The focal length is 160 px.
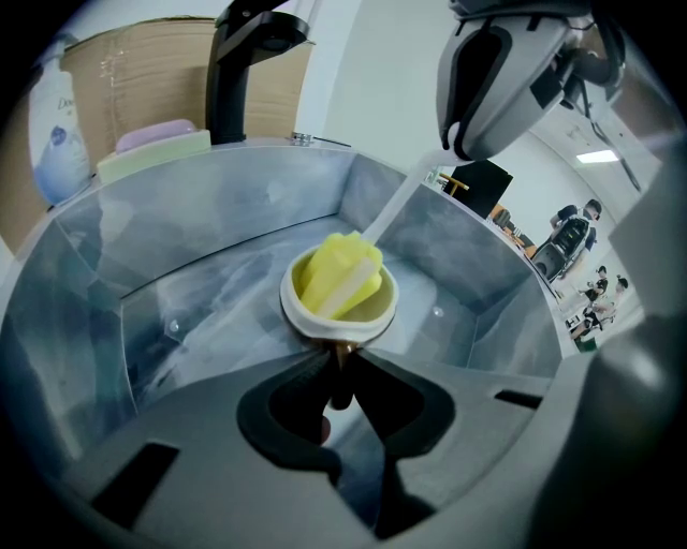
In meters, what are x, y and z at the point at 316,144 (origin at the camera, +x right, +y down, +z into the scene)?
(-0.043, -0.209, 0.221)

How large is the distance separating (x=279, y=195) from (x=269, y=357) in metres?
0.211

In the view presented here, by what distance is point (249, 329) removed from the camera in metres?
0.148

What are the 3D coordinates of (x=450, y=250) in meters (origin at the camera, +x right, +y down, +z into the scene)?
(0.165, -0.034, 0.221)

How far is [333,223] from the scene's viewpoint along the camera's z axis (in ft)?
1.047

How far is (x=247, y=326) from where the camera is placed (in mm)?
149

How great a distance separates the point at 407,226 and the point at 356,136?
2.354 feet

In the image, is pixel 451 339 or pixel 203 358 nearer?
pixel 203 358

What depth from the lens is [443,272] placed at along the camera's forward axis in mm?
242

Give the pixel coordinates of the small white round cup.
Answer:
[371,312]

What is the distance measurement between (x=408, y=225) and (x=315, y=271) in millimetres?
198

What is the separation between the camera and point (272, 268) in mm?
208

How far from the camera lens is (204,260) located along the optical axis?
0.612ft

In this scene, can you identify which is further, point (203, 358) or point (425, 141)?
point (425, 141)

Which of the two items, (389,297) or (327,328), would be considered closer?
(327,328)

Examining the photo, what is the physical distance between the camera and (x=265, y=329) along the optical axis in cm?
15.3

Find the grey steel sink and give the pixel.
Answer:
[193,225]

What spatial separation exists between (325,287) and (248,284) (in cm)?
12.0

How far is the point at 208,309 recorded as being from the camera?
148 millimetres
